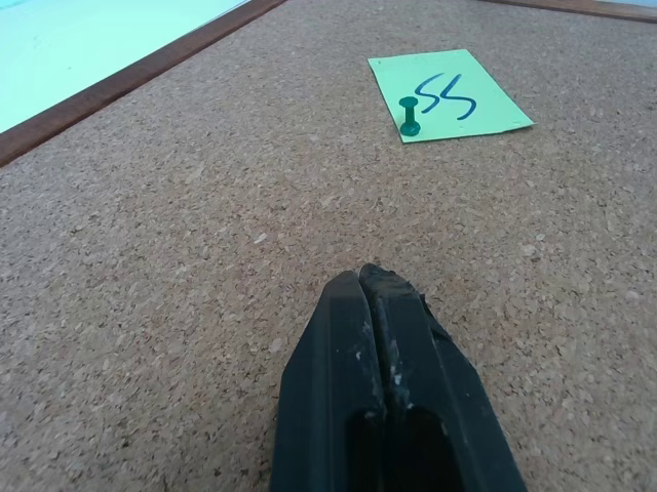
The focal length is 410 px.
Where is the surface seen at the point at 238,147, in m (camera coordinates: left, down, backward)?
(0.034, -0.038, -0.153)

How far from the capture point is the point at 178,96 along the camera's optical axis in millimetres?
180

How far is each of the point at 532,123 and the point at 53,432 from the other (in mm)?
179

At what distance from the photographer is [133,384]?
93mm

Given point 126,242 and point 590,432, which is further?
point 126,242

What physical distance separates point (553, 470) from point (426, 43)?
0.200 m

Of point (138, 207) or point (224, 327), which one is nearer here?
point (224, 327)

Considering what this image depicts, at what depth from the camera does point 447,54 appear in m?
0.200

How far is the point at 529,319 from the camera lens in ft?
0.329

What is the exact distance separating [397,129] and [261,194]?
0.061 meters

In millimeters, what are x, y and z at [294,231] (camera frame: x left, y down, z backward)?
(10, -5, -123)

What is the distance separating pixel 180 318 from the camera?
0.341 feet

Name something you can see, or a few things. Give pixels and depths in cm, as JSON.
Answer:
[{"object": "green note", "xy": [452, 95], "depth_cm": 17.3}, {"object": "cork board", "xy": [205, 236], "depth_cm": 12.3}, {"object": "green pushpin", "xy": [410, 117], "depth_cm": 15.3}]

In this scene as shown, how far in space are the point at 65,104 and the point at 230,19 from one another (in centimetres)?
11.0

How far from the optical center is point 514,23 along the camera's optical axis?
0.736 feet

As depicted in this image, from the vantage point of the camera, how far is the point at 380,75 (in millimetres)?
187

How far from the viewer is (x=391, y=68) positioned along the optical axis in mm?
191
